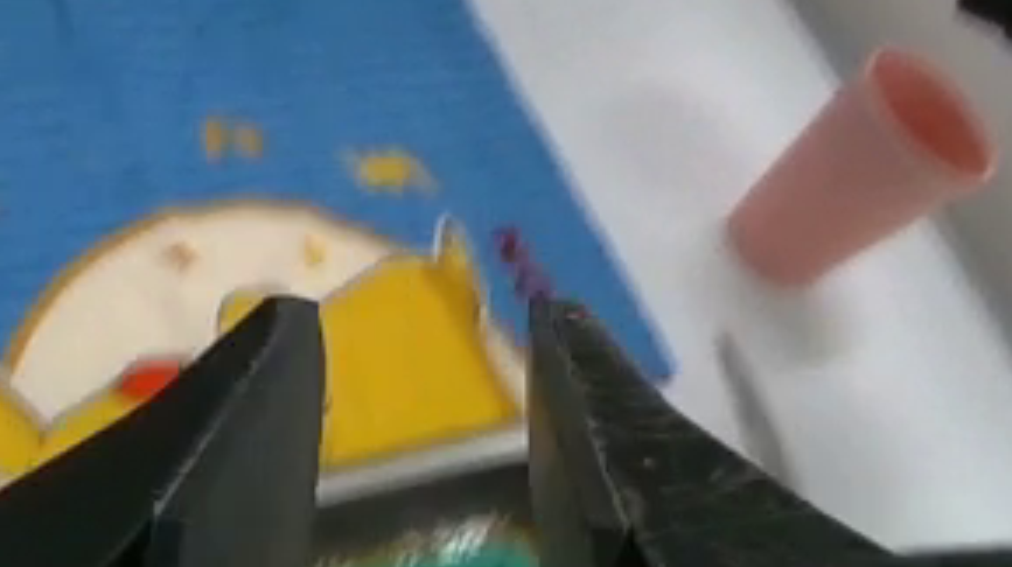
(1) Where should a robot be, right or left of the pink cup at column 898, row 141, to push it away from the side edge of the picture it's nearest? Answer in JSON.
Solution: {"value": "right"}
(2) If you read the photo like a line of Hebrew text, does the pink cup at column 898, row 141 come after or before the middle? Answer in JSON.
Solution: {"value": "before"}
